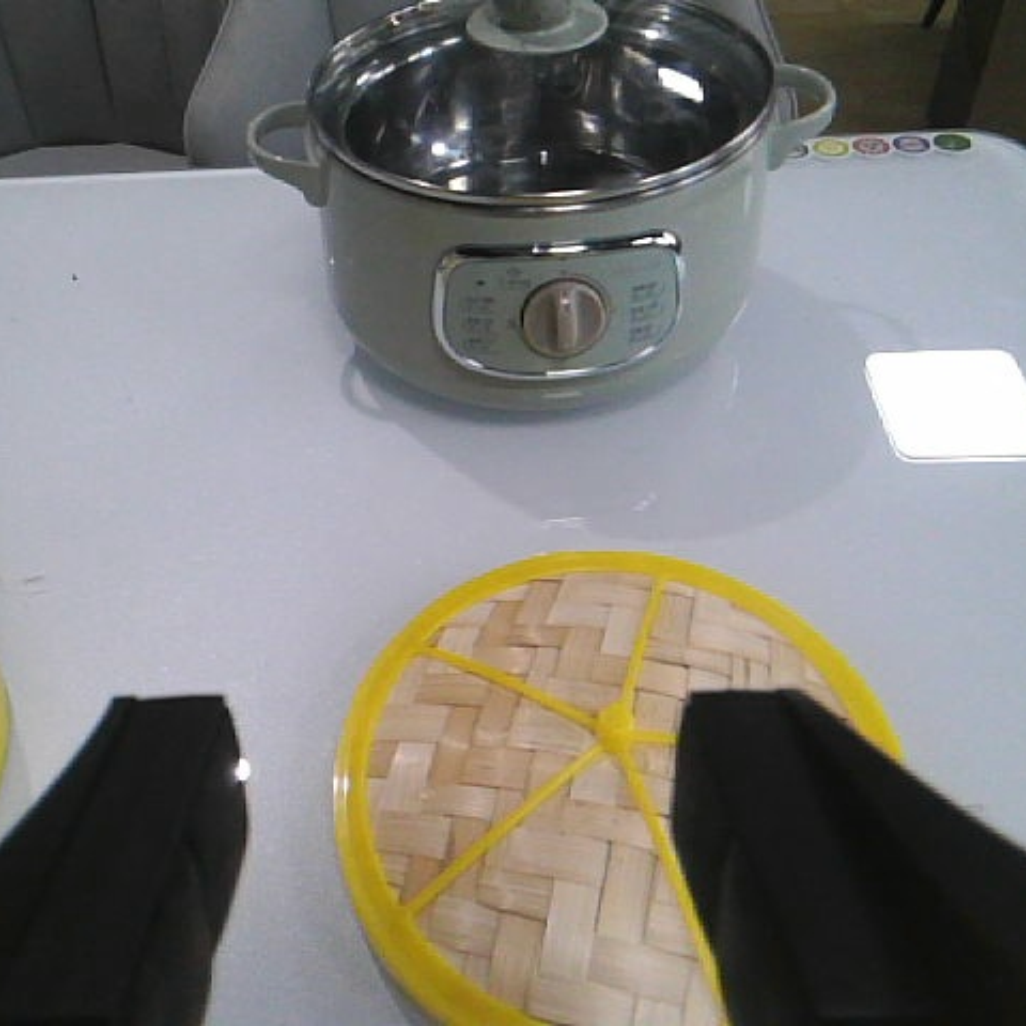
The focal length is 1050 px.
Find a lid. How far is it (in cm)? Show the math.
Location: (667, 69)
Endpoints: (308, 102), (770, 102)
Size in pixels = 770 - 308 = 462 px
Actual size: about 23.2 cm
Distance from the camera = focal length * actual size / size in pixels = 1050 * 23.2 / 462 = 52.7 cm
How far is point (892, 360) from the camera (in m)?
0.603
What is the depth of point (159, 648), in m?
0.492
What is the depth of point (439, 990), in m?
0.356
